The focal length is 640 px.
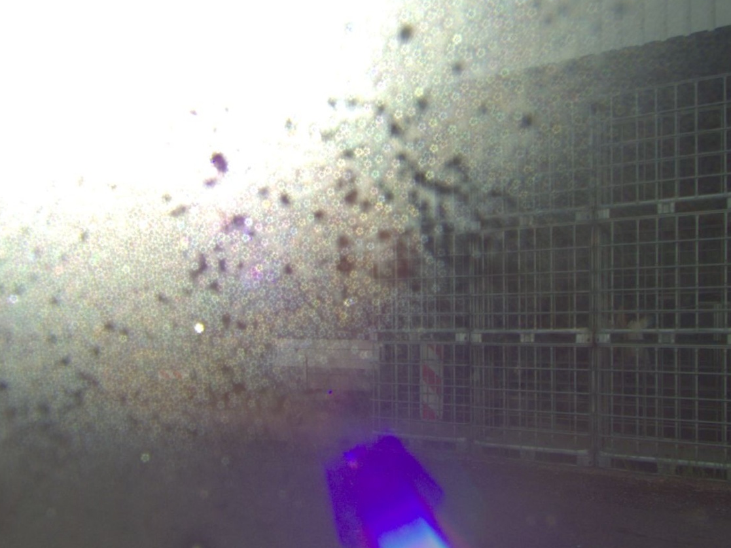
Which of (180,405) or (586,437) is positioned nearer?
(586,437)

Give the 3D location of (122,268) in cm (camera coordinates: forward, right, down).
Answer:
(1224, -480, -12)

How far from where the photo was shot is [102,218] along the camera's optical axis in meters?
20.6

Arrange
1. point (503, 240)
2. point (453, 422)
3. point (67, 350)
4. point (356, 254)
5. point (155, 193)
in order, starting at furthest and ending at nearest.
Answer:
point (356, 254)
point (155, 193)
point (67, 350)
point (453, 422)
point (503, 240)

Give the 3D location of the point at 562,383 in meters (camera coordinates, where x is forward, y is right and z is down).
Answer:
(7.45, 2.18, 1.19)

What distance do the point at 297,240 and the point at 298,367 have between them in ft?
44.9

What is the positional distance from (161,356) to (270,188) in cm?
734

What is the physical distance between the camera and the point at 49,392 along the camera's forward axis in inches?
475

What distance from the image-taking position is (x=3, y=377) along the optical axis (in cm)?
1193

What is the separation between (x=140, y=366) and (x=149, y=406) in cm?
78

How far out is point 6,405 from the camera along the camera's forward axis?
10.3 meters

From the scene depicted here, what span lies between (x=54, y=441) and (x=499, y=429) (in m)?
5.48

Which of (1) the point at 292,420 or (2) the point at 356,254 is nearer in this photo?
(1) the point at 292,420

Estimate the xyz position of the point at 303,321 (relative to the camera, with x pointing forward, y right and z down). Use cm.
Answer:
(1360, -134, 97)

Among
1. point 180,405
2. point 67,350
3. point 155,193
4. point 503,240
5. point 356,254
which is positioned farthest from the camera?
point 356,254

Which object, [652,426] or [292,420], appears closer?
[652,426]

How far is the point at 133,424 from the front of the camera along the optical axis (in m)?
8.74

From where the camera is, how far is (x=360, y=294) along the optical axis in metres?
21.2

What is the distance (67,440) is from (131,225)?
1456cm

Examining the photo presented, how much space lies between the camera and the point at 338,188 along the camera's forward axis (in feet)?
54.9

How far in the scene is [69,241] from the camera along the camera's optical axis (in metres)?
24.5

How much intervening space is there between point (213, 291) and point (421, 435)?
7917 millimetres

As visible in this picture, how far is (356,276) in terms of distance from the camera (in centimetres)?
2374
